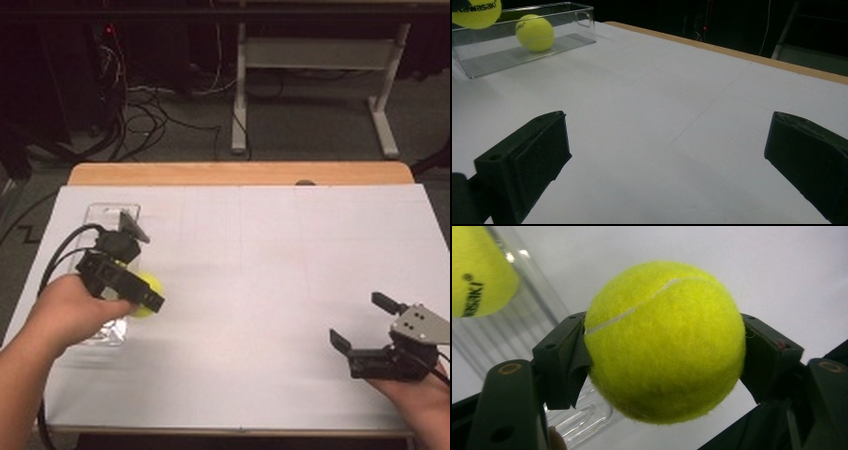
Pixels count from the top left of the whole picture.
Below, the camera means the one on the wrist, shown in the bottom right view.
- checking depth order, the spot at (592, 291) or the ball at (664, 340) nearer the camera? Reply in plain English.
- It's the ball at (664, 340).
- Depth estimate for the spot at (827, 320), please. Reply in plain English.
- Looks like 25.1cm.
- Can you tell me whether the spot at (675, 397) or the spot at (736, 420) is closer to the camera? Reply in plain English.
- The spot at (675, 397) sits closer.
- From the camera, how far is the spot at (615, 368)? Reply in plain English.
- Close to 6.1cm.
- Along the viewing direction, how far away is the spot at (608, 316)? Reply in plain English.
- Looks like 6.4cm.
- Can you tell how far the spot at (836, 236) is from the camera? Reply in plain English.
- The spot at (836, 236) sits about 23.9cm away.
